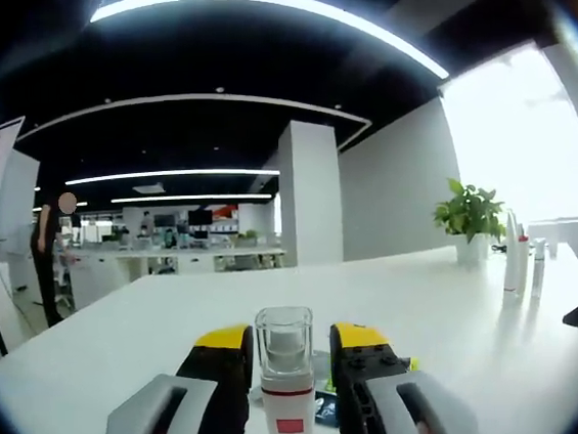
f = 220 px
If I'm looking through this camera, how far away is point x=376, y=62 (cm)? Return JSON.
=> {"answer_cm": 184}
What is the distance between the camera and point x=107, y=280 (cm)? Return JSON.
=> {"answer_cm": 176}
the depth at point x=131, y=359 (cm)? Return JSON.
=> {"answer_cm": 19}
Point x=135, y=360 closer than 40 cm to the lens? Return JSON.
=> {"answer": true}
